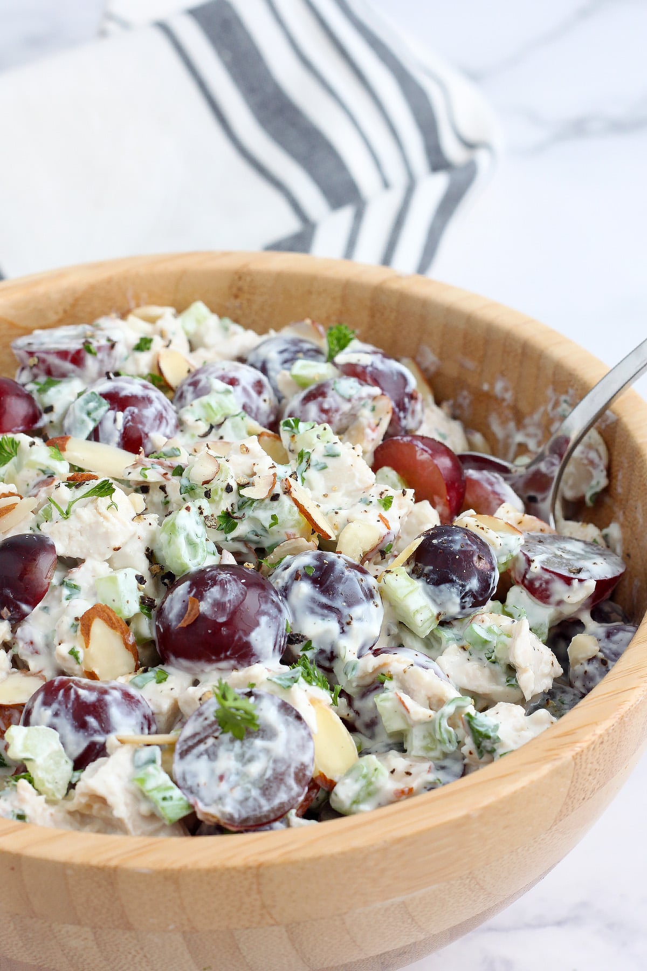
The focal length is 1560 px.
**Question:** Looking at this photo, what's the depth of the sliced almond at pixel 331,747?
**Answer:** It's 10.4 inches away.

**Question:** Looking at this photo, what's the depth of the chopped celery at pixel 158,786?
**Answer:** It's 9.9 inches away.

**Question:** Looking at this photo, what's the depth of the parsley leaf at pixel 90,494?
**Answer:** It's 11.6 inches away.

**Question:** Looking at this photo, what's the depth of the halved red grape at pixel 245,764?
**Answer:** It's 9.8 inches away.

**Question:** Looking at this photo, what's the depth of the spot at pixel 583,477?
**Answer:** It's 13.4 inches away.

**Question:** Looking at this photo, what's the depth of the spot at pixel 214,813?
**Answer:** It's 9.7 inches away.

